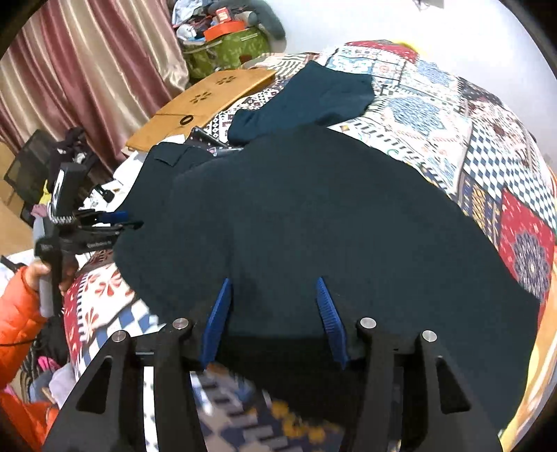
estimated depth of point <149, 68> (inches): 40.1
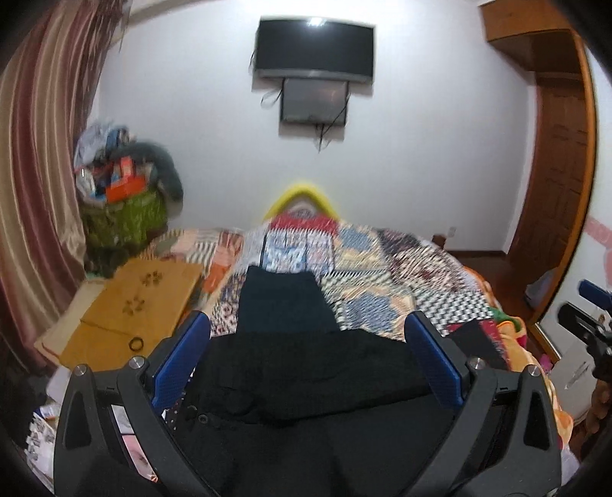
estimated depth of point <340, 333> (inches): 15.8
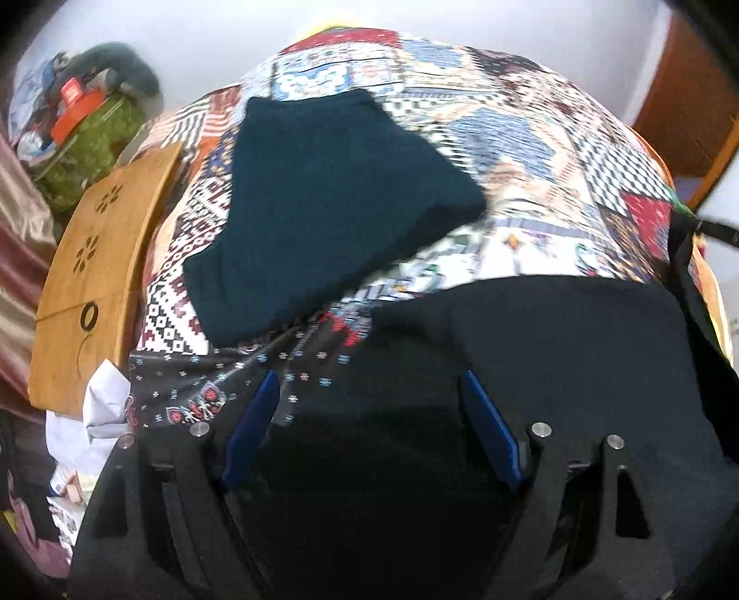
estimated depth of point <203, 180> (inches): 12.4
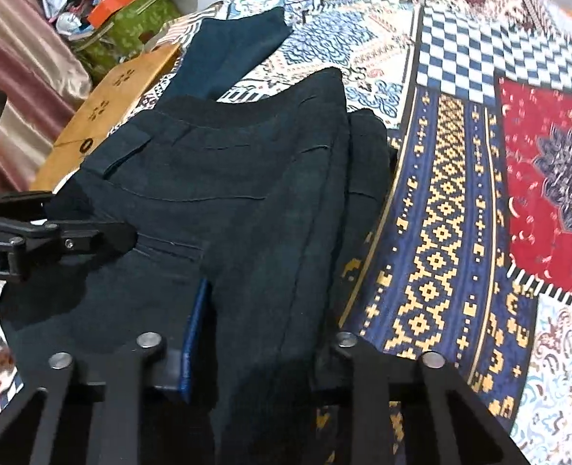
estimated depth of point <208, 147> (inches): 7.0
